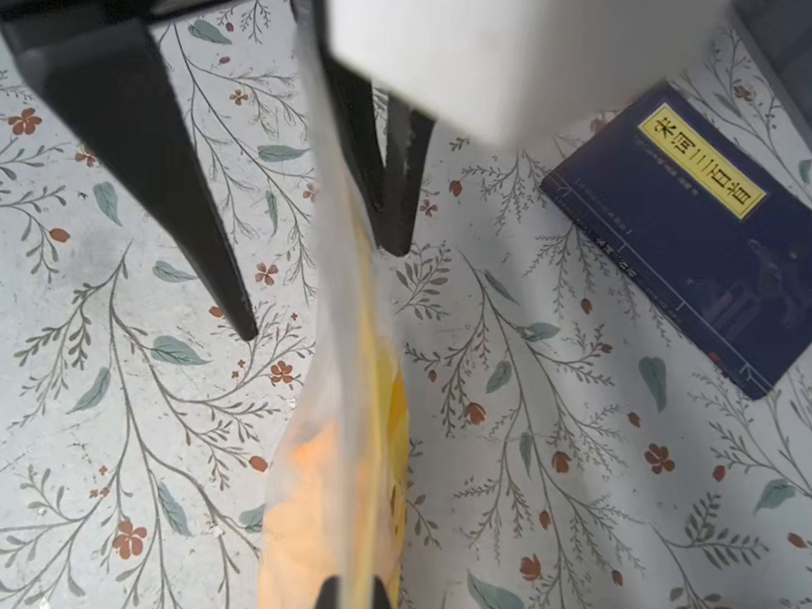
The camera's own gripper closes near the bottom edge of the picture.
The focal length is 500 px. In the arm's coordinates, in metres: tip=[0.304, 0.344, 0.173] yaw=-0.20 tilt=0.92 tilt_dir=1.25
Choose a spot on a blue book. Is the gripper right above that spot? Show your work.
Blue book: at (745, 266)
Spot straight below the gripper: (362, 607)
Error right in the image ≈ 0.269 m
Error up in the image ≈ 0.176 m
Image right, in the arm's axes = (cos(yaw), sin(yaw)) = (cos(-0.20), sin(-0.20)) = (0.980, -0.199)
Image up, in the arm's axes = (-sin(yaw), cos(yaw)) = (0.199, 0.980)
Move = error right × image right + error up × image up = 0.269 × (0.980, -0.199) + 0.176 × (0.199, 0.980) = (0.299, 0.119) m
Goal = tip + move = (0.304, 0.344) + (0.299, 0.119) = (0.603, 0.463) m
Length of the move = √(0.299² + 0.119²) = 0.322 m
Lined up (within 0.02 m)? 0.322 ≥ 0.02, so no
